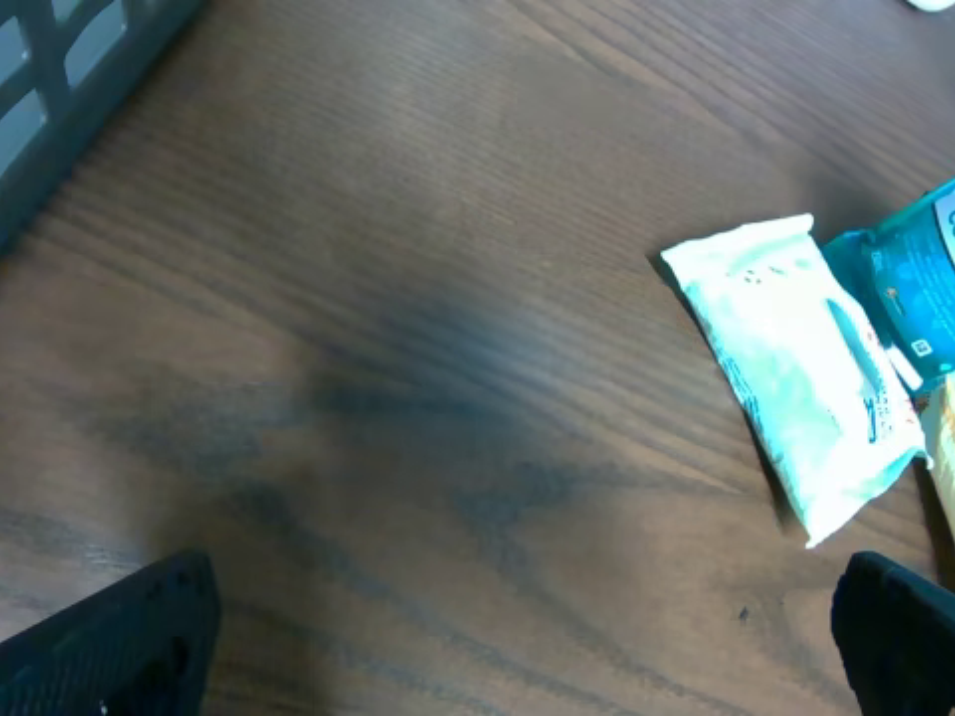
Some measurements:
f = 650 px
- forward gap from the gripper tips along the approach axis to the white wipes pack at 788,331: 0.151 m
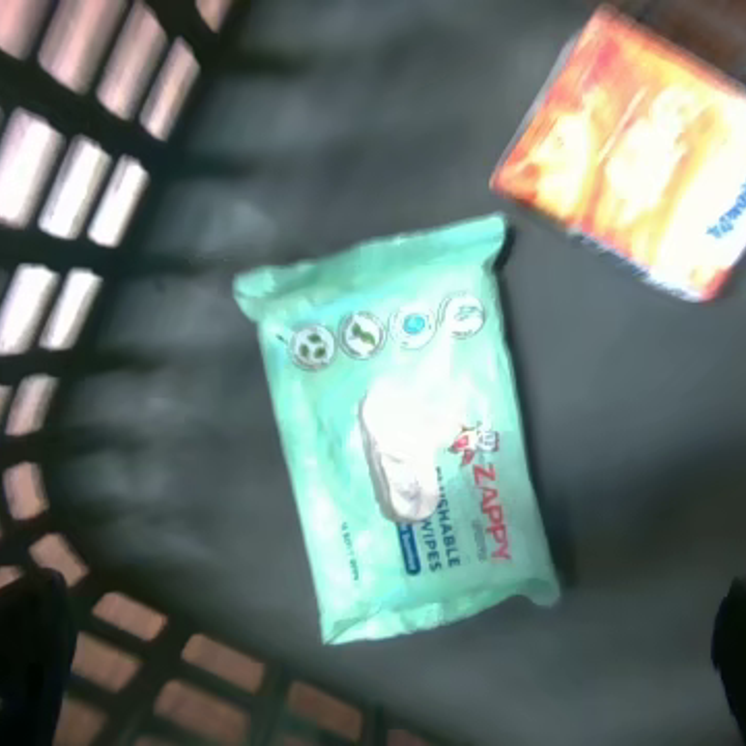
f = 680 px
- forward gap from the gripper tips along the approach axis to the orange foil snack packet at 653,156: 0.126 m
